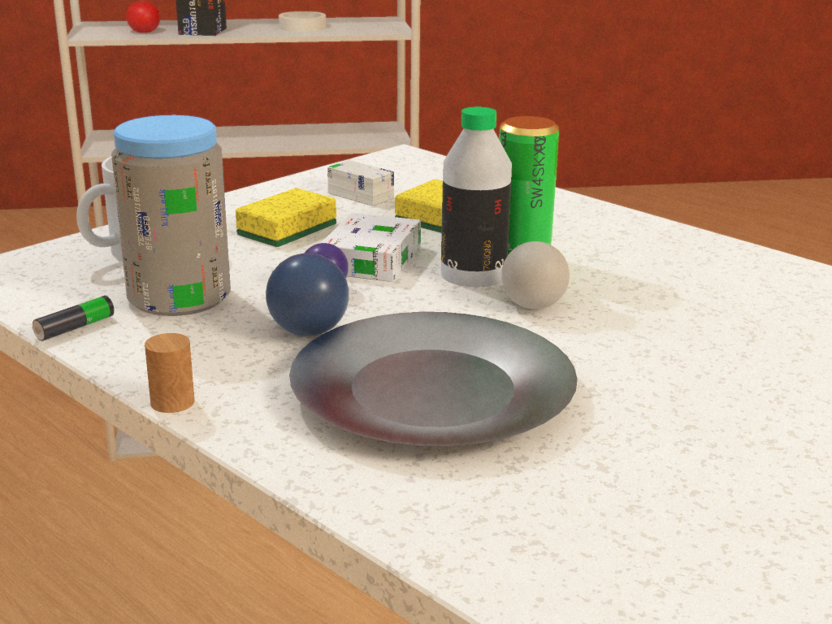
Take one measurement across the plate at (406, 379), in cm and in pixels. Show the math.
Real span ≈ 20.6 cm
Opposite edges: (290, 379), (577, 379)
Span in pixels = 577 - 290 = 287 px
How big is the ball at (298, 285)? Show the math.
Real span ≈ 6.5 cm
Opposite edges: (278, 265), (336, 324)
Span in pixels = √((336 - 278)² + (324 - 265)²) = 83 px
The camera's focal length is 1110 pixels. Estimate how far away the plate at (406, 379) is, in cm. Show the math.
Depth = focal length × real span / span in pixels = 1110 × 20.6 / 287 = 79.7 cm
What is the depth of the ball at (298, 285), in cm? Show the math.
Depth = focal length × real span / span in pixels = 1110 × 6.5 / 83 = 86.9 cm
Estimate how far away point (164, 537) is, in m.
2.19
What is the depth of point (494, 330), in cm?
88.3
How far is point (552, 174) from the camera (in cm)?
100.0
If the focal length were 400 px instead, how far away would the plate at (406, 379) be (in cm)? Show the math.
Depth = focal length × real span / span in pixels = 400 × 20.6 / 287 = 28.7 cm
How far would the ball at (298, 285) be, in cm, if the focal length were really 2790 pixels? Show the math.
Depth = focal length × real span / span in pixels = 2790 × 6.5 / 83 = 218.5 cm
